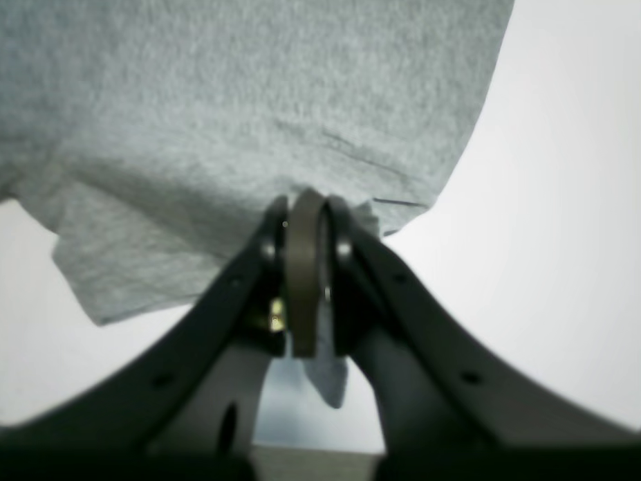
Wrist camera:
What's the depth to the spot at pixel <630, 140>?
(1) 43.0 cm
(2) 76.1 cm
(3) 13.7 cm
(4) 24.3 cm
Answer: (4)
distance the spot at pixel <52, 200> and the spot at pixel <190, 347>
(1) 22.0 cm
(2) 15.4 cm
Answer: (2)
What is the distance between the camera and the spot at pixel <190, 347>?
(1) 6.5 cm
(2) 13.9 cm
Answer: (1)
The spot at pixel <127, 245> and the spot at pixel <449, 178>: which of them is farther from the lens?
(1) the spot at pixel <449, 178>
(2) the spot at pixel <127, 245>
Answer: (1)
From the camera, how far is the spot at pixel <59, 49>?
(1) 9.0 cm
(2) 19.0 cm
Answer: (2)
How far is the spot at pixel <127, 245> away from the spot at pixel <630, 140>?
(1) 30.2 cm
(2) 6.5 cm
(3) 3.0 cm
(4) 14.0 cm
Answer: (1)
What is the distance between the camera and the spot at pixel <95, 46>?
(1) 19.3 cm
(2) 29.8 cm
Answer: (1)
Quick one: depth of the spot at pixel <52, 200>?
(1) 17.4 cm
(2) 10.1 cm
Answer: (1)
